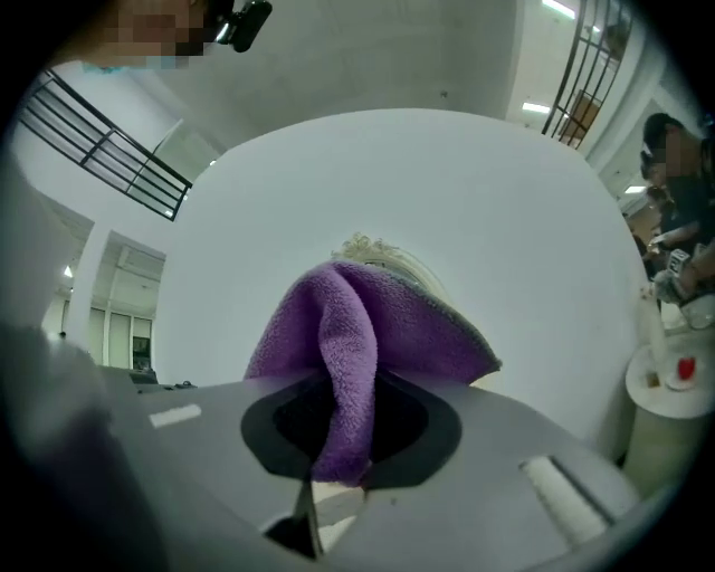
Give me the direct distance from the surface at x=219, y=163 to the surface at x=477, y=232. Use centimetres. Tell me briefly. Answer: Around 274.1 centimetres.
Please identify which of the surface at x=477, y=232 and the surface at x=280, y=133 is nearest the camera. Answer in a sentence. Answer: The surface at x=477, y=232 is in front.
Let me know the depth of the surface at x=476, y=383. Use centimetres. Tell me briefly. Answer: 39.5 centimetres or so.
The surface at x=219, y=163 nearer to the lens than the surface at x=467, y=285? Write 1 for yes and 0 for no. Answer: 0
